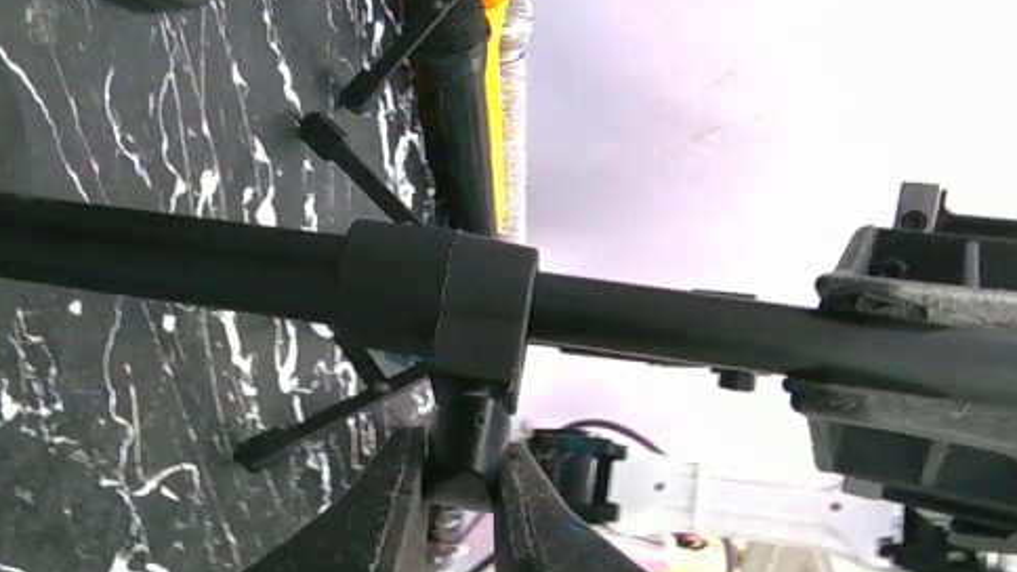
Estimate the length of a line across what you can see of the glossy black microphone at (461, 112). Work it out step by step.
Actual size ≈ 4.3 cm
Edges: (423, 114), (488, 111)
Size in pixels = √((488 − 423)² + (114 − 111)²) = 65 px
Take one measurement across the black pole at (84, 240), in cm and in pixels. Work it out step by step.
Actual size ≈ 1.5 cm
Edges: (78, 287), (89, 205)
Size in pixels = √((89 − 78)² + (287 − 205)²) = 83 px
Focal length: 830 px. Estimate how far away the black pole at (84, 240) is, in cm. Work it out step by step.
Distance from the camera = focal length × actual size ÷ size in pixels = 830 × 1.5 ÷ 83 = 15.0 cm
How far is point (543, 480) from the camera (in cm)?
11.5
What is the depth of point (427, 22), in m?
0.412
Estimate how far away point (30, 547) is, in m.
0.243
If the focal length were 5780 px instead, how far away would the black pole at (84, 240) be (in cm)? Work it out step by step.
Distance from the camera = focal length × actual size ÷ size in pixels = 5780 × 1.5 ÷ 83 = 104.5 cm
